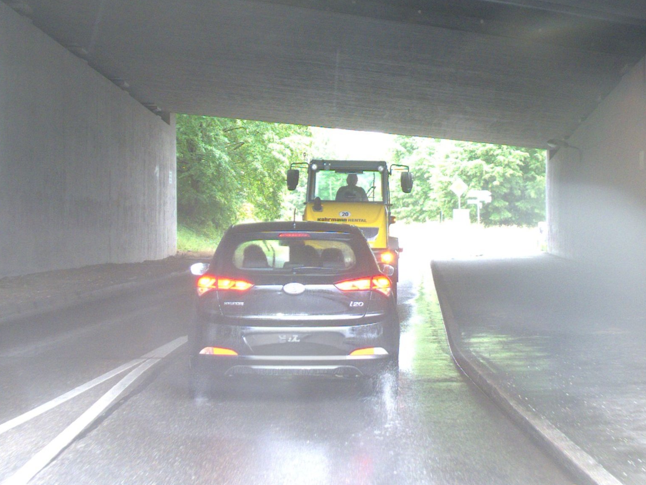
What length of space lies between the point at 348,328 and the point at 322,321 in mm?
221

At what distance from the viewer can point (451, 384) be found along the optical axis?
13090mm

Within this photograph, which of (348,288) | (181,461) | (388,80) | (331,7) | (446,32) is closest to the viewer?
(181,461)

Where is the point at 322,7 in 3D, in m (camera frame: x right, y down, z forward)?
(-0.01, -5.18, 32.11)

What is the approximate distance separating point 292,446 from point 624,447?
119 inches

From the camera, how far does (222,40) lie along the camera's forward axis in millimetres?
36545

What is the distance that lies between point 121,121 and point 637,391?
30.2 m

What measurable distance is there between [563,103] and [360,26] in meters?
13.8

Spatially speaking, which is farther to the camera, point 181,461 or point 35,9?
point 35,9

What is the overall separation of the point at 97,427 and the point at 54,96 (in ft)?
77.6

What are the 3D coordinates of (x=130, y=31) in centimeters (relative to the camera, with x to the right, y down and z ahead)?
(-475, -516, 3572)

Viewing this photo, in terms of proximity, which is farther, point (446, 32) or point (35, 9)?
point (446, 32)

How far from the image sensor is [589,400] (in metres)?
10.9

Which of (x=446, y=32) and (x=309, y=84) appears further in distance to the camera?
(x=309, y=84)

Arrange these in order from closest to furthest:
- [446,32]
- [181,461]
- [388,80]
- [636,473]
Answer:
1. [636,473]
2. [181,461]
3. [446,32]
4. [388,80]

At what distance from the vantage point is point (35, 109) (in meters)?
31.6

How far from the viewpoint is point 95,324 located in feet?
66.8

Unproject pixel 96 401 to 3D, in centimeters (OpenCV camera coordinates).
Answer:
(-185, 129, 1185)

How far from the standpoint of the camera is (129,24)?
114 feet

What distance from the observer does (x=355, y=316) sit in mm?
11072

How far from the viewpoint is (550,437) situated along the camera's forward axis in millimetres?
9584

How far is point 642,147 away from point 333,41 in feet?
27.3

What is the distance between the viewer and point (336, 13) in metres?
32.7
